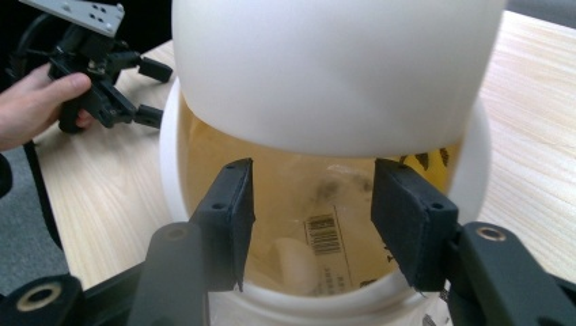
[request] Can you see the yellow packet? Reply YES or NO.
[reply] YES
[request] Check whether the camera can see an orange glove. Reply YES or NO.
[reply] NO
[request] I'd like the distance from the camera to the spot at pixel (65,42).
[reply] 289 millimetres
